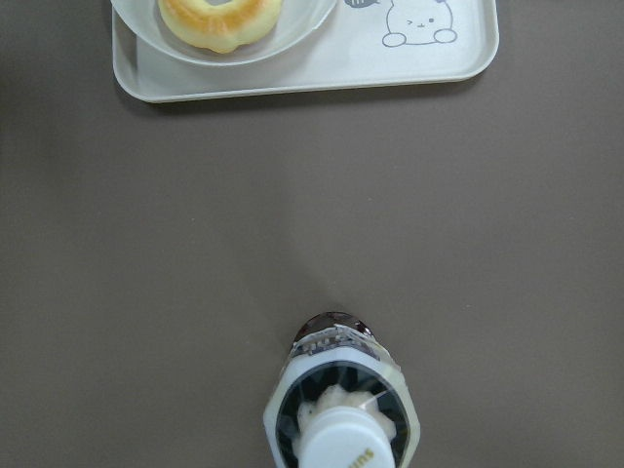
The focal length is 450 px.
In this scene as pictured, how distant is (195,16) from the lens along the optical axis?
1.120 ft

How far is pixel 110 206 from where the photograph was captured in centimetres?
36.4

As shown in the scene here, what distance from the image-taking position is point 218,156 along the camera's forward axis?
0.364 m

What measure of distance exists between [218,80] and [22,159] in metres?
0.174

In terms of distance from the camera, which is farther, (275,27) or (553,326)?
(275,27)

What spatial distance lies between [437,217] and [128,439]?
0.967 feet

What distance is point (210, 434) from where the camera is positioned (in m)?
0.345

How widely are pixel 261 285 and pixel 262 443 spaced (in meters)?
0.120

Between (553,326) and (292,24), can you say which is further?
(292,24)

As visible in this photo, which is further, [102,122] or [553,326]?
[102,122]

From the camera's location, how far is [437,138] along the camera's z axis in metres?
0.360

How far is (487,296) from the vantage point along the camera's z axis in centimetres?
34.7

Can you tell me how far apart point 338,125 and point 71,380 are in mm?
292

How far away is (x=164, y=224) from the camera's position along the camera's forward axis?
361 millimetres

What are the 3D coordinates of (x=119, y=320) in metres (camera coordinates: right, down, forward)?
(-0.153, 0.069, 0.355)

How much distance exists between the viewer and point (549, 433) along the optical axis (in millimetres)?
336

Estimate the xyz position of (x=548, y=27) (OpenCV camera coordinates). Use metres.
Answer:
(0.191, -0.166, 0.365)

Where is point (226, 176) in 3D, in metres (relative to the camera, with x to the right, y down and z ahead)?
(-0.070, -0.045, 0.363)

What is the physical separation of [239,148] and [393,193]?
0.423 feet

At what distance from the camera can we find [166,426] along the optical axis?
0.347m

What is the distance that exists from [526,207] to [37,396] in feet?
1.348
